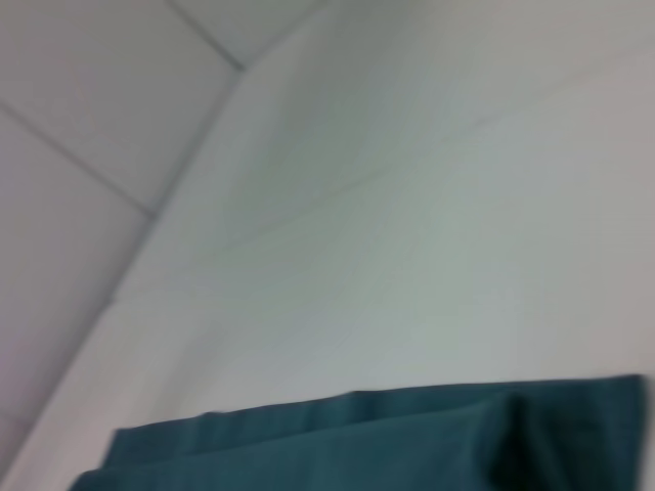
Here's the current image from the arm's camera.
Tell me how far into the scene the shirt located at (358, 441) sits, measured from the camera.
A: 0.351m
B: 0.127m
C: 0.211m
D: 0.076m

A

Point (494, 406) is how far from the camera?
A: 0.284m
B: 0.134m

A

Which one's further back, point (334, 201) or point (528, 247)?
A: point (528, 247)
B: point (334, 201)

B

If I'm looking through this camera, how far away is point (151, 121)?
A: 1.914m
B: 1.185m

B

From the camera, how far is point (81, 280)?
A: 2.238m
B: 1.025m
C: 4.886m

B

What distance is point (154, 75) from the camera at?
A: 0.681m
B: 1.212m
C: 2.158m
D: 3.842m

B

